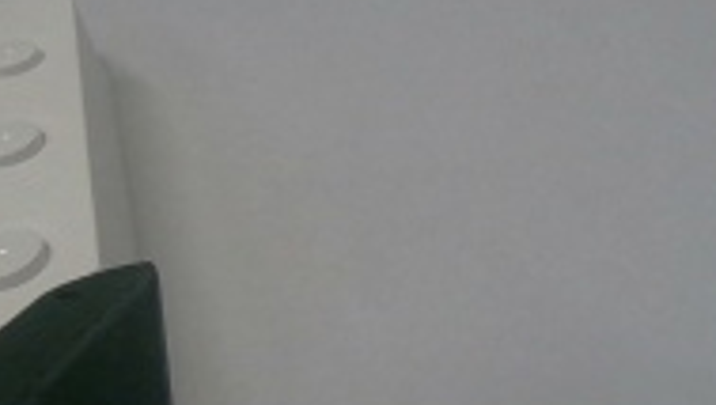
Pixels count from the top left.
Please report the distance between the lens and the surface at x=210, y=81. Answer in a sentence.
Its depth is about 269 mm.
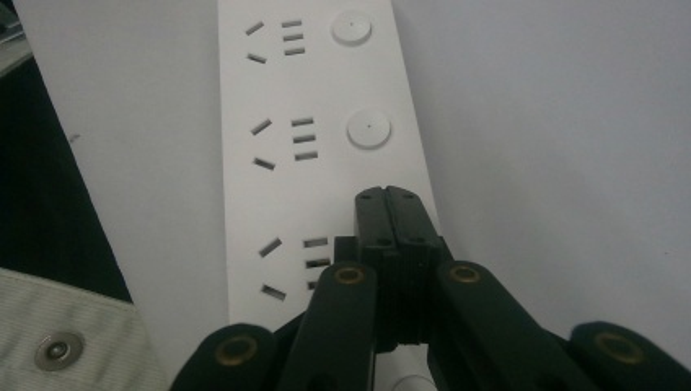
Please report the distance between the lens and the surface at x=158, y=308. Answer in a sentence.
Its depth is about 136 mm.
